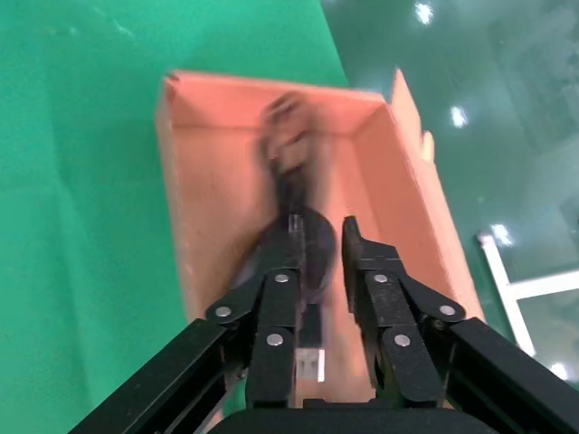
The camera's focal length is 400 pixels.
<question>How far is point column 274, row 60 beyond point column 71, row 255 as seen from the camera?</question>
<answer>roughly 136 mm</answer>
<question>How far is point column 132, row 351 beyond point column 251, row 289 as seen from the camera?</question>
<answer>roughly 125 mm</answer>
<question>How far is point column 410, row 214 beyond point column 119, row 153 as seen from the camera?</question>
<answer>roughly 46 mm</answer>
<question>I'd like to know the distance between point column 59, row 319 and point column 410, row 214.</question>
<answer>roughly 257 mm</answer>
<question>What's the camera depth reading for point column 59, row 319?</question>
<answer>roughly 225 mm</answer>
